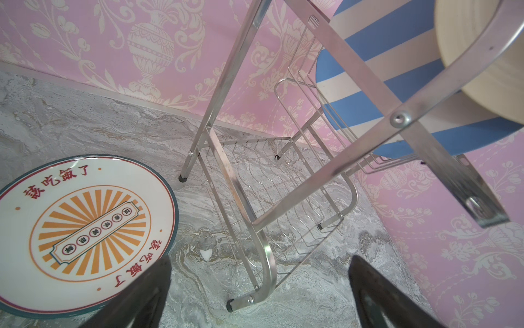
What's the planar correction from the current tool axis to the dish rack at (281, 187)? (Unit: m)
The gripper should go 0.061 meters to the right and 0.212 meters down.

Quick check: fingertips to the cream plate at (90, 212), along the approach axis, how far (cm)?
Approx. 13.9 centimeters.

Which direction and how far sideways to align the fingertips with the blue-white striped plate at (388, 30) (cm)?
About 13.8 centimeters to the right, I think.

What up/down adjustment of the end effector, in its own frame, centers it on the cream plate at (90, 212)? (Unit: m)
It's 0.090 meters down in the gripper's frame.

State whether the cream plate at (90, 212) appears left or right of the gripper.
Left, I think.

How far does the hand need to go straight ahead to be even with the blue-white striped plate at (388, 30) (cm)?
Roughly 17.2 centimeters.

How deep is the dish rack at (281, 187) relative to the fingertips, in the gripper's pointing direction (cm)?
About 37.7 centimeters along the axis.

